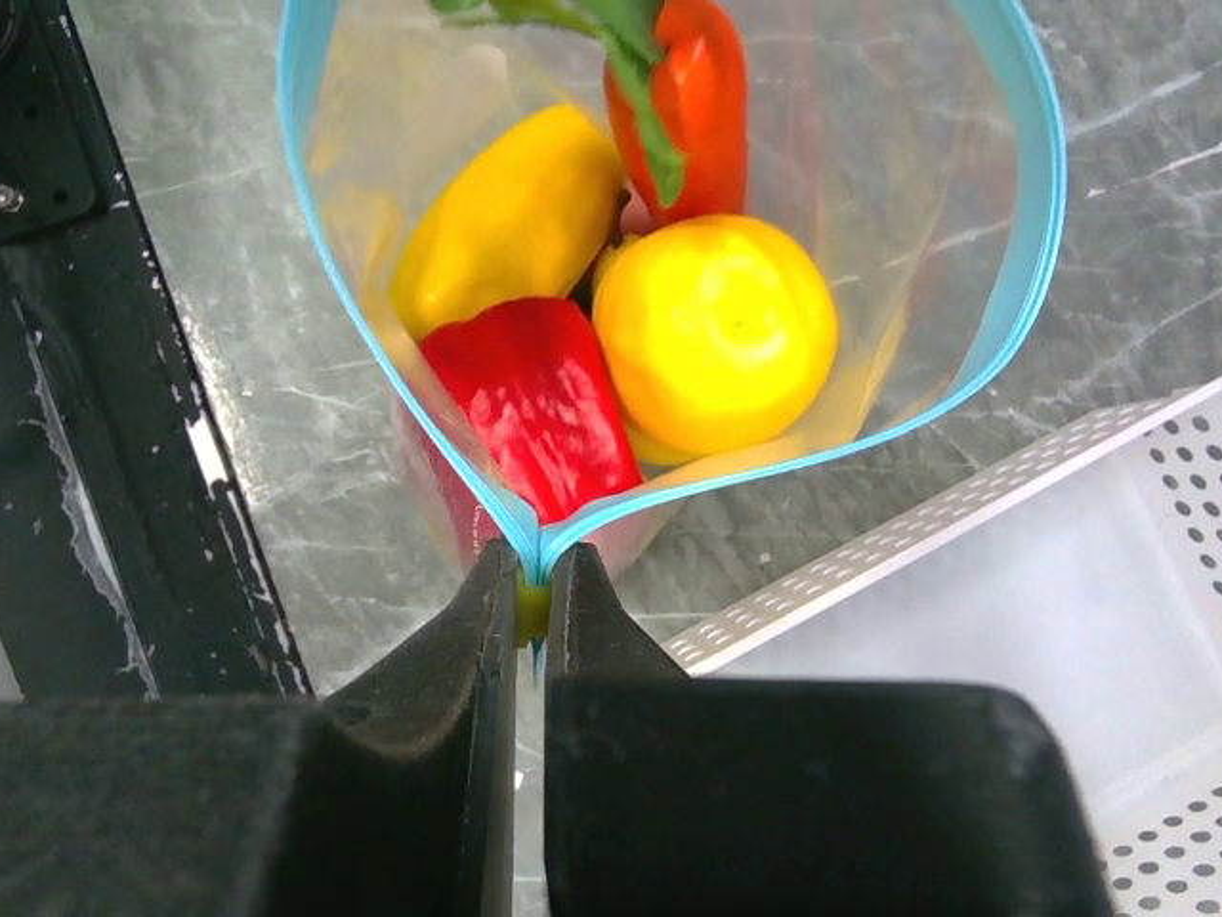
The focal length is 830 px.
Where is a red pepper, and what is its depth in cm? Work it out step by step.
Pixel: (516, 362)
Opposite edges: (476, 435), (608, 374)
Apparent size = √((608 − 476)² + (435 − 374)²) = 145 px
Physical size ≈ 4.3 cm
Distance = focal length × physical size ÷ apparent size = 830 × 4.3 ÷ 145 = 24.6 cm
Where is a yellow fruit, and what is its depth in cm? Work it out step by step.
Pixel: (715, 304)
Opposite edges: (682, 223), (758, 441)
Apparent size = √((758 − 682)² + (441 − 223)²) = 231 px
Physical size ≈ 6.9 cm
Distance = focal length × physical size ÷ apparent size = 830 × 6.9 ÷ 231 = 24.8 cm
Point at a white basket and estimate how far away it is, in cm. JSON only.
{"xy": [1068, 583], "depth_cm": 41.9}
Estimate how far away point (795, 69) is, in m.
0.41
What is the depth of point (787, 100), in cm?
41.2
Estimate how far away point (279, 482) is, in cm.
38.5
